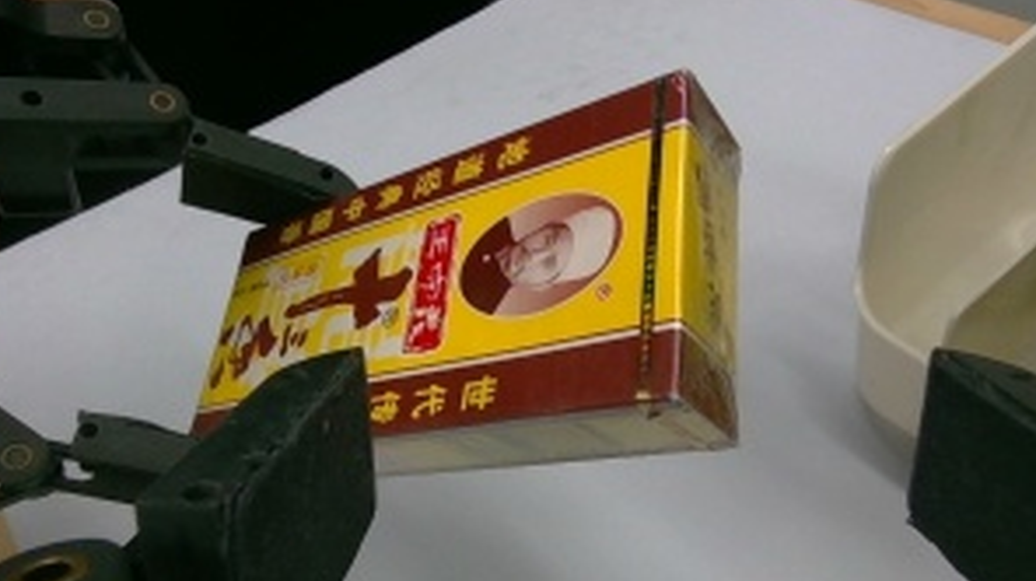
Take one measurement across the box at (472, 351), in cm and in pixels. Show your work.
Actual size ~ 6.1 cm
Endpoints: (455, 154), (482, 467)
Apparent size = sqrt((482 - 455)**2 + (467 - 154)**2) = 314 px
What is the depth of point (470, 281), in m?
0.134
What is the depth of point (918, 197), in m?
0.239
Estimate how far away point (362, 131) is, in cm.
43.3
